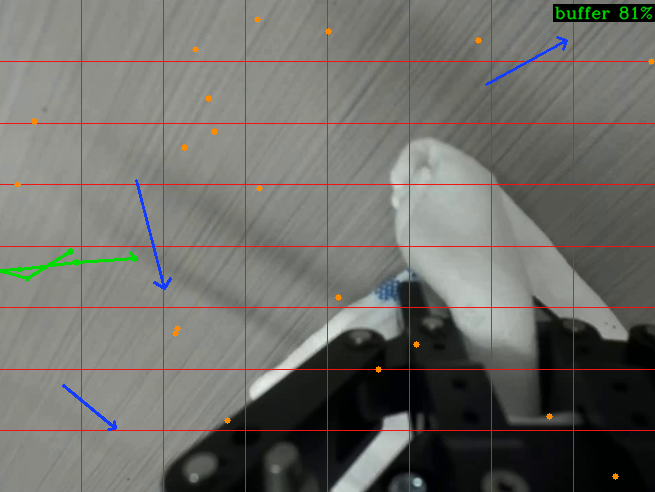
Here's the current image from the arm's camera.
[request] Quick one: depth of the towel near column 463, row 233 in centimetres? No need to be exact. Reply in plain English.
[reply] 14cm, roughly.
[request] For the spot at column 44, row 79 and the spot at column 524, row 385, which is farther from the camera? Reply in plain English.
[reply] The spot at column 44, row 79 is deeper.
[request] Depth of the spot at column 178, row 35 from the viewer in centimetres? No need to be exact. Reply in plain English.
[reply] I'd estimate 15cm.
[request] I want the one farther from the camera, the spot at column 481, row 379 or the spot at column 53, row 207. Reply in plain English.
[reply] The spot at column 53, row 207, I'd say.
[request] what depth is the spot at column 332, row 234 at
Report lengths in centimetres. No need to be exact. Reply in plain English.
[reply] 17cm from the camera.
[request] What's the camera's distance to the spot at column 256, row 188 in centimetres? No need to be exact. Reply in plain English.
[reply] Roughly 17cm.
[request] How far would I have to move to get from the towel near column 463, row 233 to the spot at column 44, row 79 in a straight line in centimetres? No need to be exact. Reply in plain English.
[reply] About 13cm.
